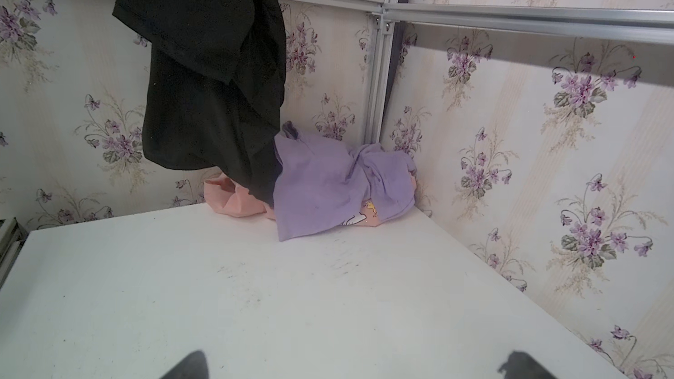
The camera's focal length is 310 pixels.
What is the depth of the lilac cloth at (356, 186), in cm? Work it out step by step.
Actual size ≈ 29.0 cm
Endpoints: (275, 186), (412, 186)
Size in the image = 412 - 275 = 137 px
Distance = focal length * actual size / size in the image = 310 * 29.0 / 137 = 65.6 cm
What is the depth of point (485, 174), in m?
0.601
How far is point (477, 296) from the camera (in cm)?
49.5
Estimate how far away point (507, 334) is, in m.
0.436
